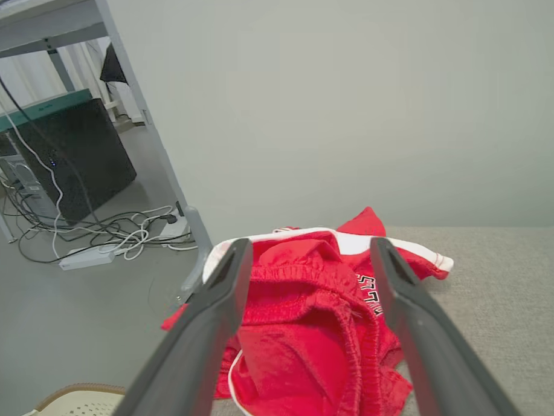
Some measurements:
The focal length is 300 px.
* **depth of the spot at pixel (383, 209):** 26 inches.
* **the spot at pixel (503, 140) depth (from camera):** 20 inches.
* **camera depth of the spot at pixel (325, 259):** 10 inches.
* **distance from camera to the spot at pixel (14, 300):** 42 inches.
